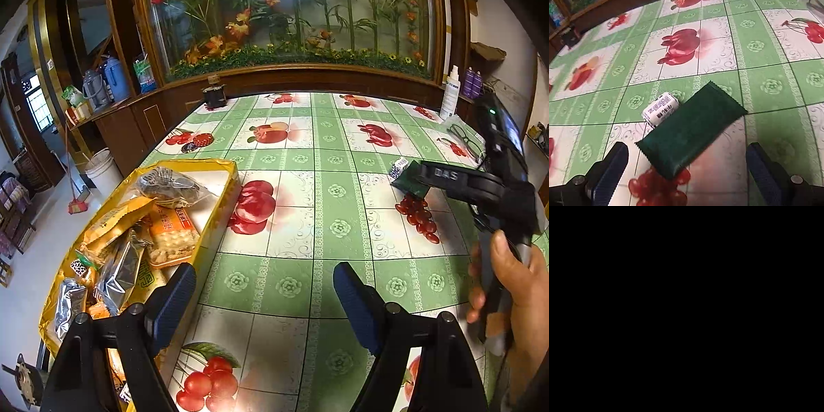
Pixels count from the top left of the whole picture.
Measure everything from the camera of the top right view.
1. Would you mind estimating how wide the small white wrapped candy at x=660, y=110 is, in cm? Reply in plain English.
For the small white wrapped candy at x=660, y=110, the width is 1.9 cm.
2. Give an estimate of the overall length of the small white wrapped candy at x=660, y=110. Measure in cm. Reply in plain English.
Based on the photo, the length of the small white wrapped candy at x=660, y=110 is estimated at 3.4 cm.
